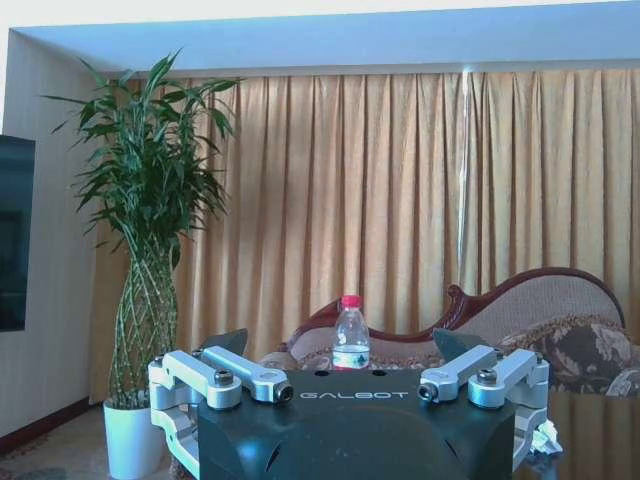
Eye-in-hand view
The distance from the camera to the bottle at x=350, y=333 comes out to 0.66 m.
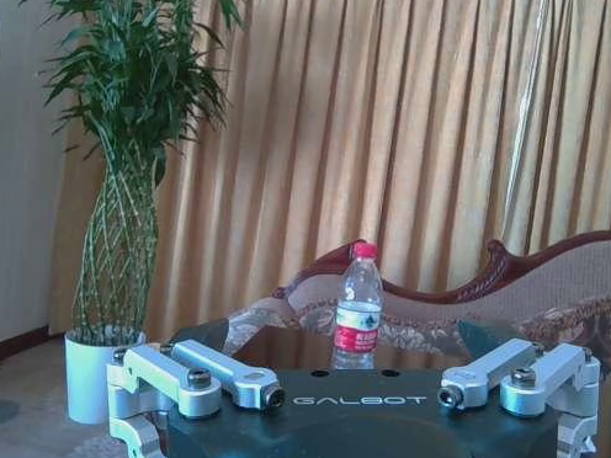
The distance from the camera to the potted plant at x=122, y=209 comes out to 2.04 m.
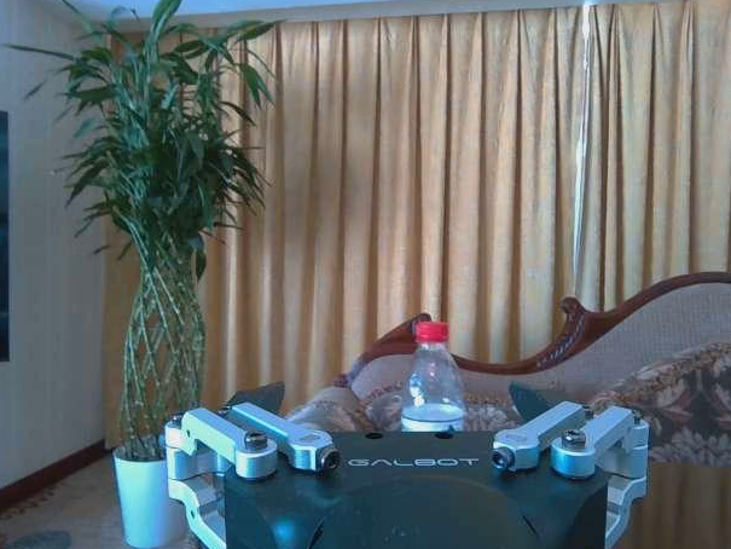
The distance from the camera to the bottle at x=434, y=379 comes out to 0.46 m.
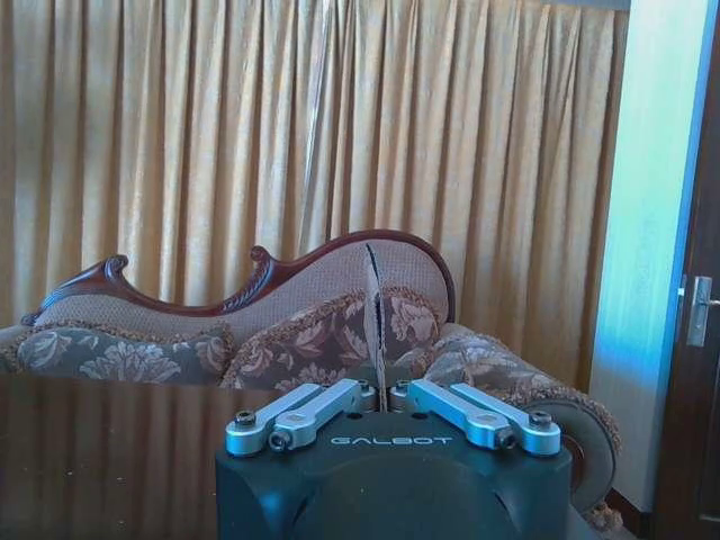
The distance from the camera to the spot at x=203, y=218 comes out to 2.26 m.
